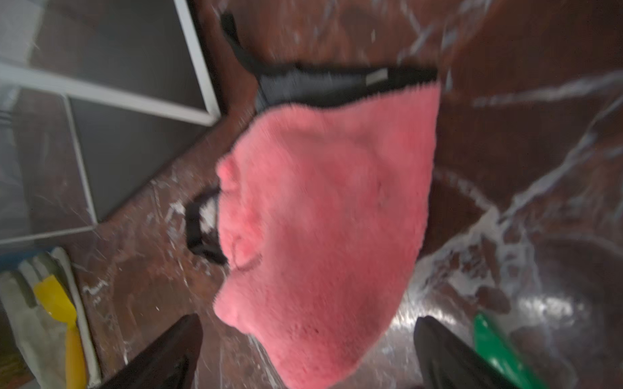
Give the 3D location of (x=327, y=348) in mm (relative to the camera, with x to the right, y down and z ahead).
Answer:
(7, 59, 93)

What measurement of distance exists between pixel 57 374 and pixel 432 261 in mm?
639

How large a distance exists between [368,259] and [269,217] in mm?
55

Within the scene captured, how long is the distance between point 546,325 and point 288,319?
118mm

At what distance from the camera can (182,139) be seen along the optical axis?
0.22 m

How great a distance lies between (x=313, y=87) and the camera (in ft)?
0.50

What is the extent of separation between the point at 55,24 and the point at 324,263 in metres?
0.60

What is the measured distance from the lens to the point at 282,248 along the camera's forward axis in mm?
109

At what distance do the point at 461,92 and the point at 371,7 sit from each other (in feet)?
0.23

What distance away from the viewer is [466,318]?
0.12m

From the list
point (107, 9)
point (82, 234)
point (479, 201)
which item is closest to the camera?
point (479, 201)

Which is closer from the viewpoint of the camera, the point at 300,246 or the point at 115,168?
the point at 300,246

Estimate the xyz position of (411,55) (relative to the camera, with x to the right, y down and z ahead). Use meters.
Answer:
(0.055, -0.071, 0.126)

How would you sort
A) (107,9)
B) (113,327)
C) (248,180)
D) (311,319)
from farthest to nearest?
(113,327)
(107,9)
(248,180)
(311,319)

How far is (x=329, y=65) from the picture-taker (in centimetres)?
14.8

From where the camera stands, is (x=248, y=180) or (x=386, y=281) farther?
(x=248, y=180)

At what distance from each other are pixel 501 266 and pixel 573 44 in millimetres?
94

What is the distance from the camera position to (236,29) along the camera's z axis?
0.598ft

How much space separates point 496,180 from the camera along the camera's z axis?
111mm

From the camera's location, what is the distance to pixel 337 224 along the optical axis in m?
0.11

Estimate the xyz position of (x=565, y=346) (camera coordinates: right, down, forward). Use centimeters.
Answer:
(11.3, 6.3, 10.3)

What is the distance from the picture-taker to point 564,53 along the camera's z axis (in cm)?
9.9

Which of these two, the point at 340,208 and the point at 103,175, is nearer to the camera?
the point at 340,208
